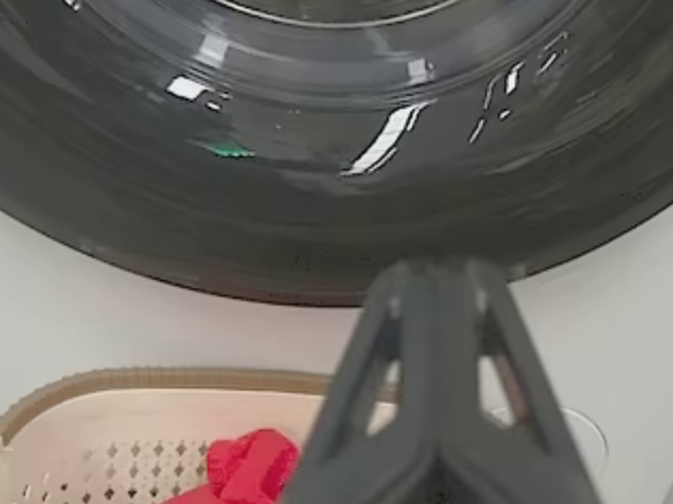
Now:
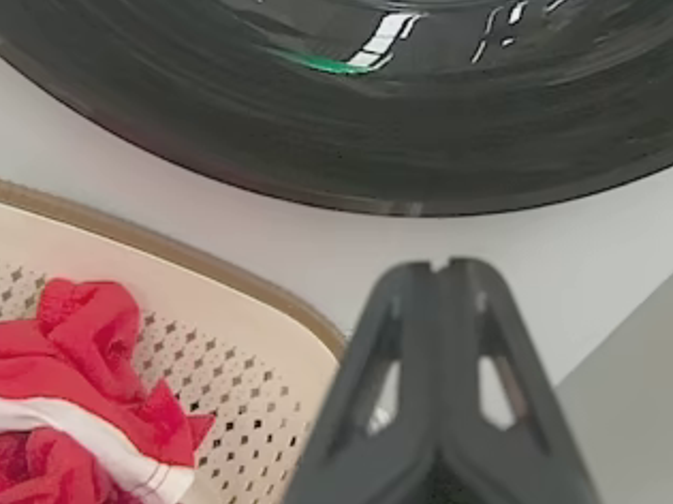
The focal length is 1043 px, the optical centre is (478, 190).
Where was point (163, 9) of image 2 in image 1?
[215, 168]
